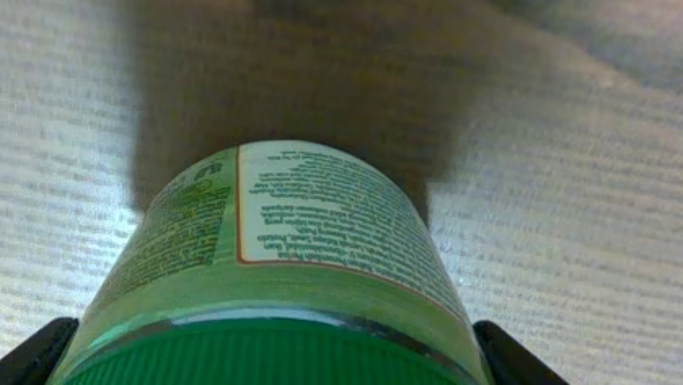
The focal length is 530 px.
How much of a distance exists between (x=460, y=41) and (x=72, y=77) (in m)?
0.081

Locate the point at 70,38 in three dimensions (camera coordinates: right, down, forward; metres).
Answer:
(-0.056, -0.032, 0.102)

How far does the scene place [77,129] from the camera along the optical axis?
4.34 inches

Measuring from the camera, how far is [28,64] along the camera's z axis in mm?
104

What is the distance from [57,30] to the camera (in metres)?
0.101

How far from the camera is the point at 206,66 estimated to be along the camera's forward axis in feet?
0.351

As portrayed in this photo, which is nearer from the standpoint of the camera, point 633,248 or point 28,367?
point 28,367

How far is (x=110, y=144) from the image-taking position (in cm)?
11.2

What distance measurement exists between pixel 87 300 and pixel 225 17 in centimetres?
8.0

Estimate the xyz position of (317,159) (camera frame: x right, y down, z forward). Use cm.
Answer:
(-0.5, -0.7, 10.6)

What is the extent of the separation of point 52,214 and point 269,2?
0.071 metres

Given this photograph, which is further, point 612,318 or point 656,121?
point 612,318

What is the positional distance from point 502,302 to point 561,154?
1.57 inches

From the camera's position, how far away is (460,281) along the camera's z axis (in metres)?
0.134

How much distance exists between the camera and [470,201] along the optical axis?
0.410 ft

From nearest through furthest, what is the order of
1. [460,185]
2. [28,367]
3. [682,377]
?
1. [28,367]
2. [460,185]
3. [682,377]

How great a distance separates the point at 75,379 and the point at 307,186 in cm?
4.7

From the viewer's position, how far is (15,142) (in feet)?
0.362

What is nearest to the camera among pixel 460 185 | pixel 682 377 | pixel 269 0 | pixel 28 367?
pixel 28 367

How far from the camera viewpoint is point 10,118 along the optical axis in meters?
0.108

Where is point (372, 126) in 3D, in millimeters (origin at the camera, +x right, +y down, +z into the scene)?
(6, -14, 115)

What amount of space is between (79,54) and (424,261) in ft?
0.263

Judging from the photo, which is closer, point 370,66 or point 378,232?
point 378,232
